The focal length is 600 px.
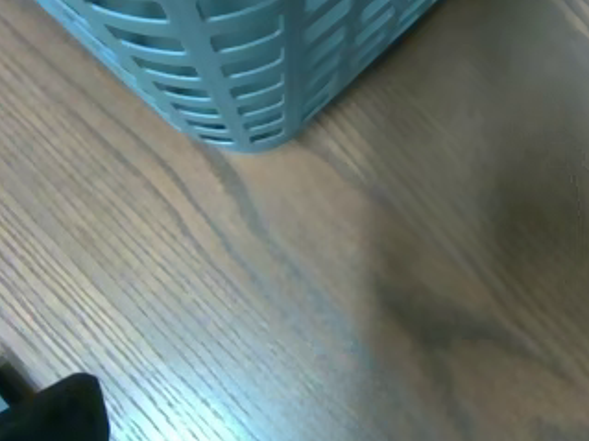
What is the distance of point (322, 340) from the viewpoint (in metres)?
0.33

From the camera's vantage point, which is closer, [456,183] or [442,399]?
[442,399]

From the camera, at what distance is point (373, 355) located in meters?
0.33

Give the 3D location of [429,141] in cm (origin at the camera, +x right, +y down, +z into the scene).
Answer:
(8.2, -4.8, 35.4)

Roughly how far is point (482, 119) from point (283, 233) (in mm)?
140

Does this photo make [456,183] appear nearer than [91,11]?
No

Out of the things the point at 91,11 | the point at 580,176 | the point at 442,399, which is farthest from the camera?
the point at 580,176

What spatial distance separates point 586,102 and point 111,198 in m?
0.29

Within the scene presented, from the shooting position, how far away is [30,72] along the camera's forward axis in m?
0.37

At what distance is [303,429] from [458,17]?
0.27 m

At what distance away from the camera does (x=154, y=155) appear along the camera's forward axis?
1.179ft

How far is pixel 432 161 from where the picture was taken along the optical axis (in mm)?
351

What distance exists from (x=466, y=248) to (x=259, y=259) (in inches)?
4.64

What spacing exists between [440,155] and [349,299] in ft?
0.33

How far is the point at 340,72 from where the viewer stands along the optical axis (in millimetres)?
291

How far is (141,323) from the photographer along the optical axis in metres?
0.34

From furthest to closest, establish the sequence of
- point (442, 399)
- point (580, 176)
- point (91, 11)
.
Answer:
point (580, 176) → point (442, 399) → point (91, 11)

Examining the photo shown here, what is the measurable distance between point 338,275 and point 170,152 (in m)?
0.12

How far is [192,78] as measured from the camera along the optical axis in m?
0.22

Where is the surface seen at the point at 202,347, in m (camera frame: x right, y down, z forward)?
(-0.047, 0.067, 0.332)

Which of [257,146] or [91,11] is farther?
[257,146]

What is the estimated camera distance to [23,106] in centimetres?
36.9

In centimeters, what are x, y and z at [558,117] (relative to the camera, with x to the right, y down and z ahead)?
(16.5, -6.5, 35.4)
